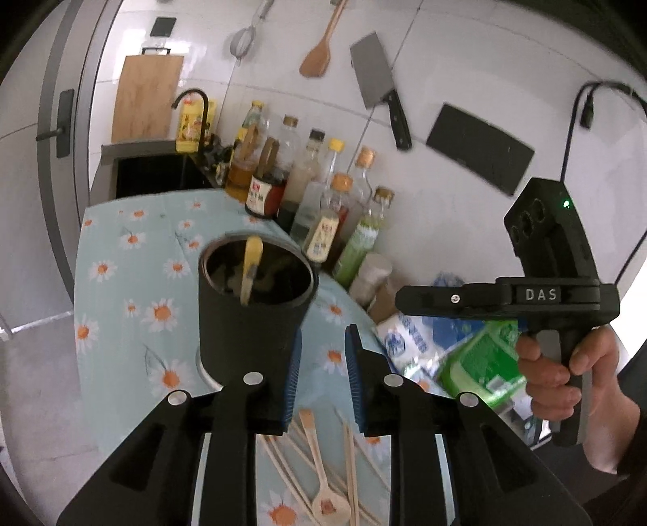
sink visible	yes
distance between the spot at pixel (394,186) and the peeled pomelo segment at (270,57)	not visible
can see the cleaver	yes
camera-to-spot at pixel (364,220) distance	43.2 cm
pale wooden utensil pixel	(252,262)
